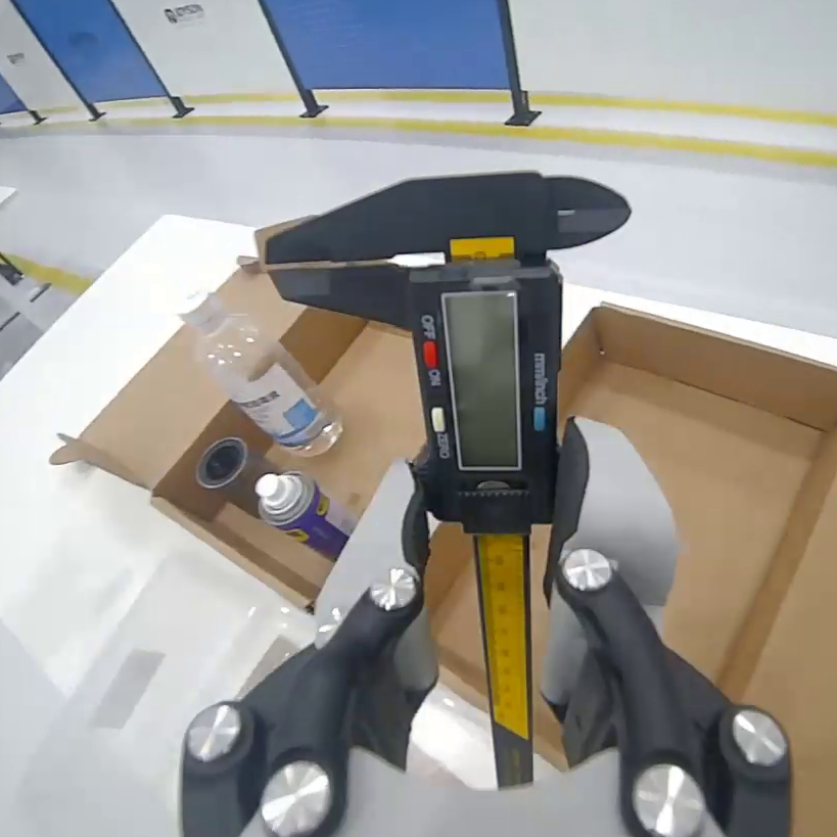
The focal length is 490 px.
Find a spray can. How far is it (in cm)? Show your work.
Pixel: (291, 502)
Endpoints: (289, 534), (317, 484)
Span in the image = √((317 - 289)² + (534 - 484)²) = 57 px
Physical span ≈ 4.1 cm
Depth = focal length · physical span / span in the image = 490 · 4.1 / 57 = 35.2 cm
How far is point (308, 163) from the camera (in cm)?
263.6
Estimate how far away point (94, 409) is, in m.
0.618
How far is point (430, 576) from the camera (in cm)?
36.6
